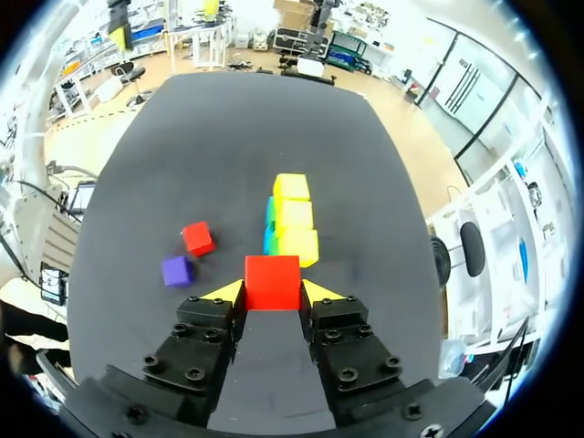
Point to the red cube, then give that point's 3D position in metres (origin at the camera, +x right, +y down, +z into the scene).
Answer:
(272,282), at (-0.004, 0.038, 0.100)

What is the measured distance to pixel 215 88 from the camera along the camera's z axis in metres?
0.42

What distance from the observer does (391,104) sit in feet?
7.74

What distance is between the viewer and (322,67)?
1.76 metres

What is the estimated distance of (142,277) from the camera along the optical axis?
7.87 inches

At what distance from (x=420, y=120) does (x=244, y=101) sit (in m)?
3.46

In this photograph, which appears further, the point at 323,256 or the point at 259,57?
the point at 259,57

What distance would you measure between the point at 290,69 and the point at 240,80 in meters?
1.90

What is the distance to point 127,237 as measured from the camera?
8.57 inches

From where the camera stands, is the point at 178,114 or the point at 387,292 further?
the point at 178,114

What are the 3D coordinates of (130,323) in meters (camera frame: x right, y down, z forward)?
(-0.197, 0.147, 0.166)

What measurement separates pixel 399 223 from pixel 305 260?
0.833ft

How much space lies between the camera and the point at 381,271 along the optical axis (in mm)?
264

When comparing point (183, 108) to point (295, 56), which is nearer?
point (183, 108)

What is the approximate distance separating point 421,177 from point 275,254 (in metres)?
2.11

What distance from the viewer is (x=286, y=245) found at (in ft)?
0.54

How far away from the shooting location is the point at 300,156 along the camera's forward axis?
34.0cm

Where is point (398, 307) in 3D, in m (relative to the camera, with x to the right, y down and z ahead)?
(0.191, 0.152, 0.240)
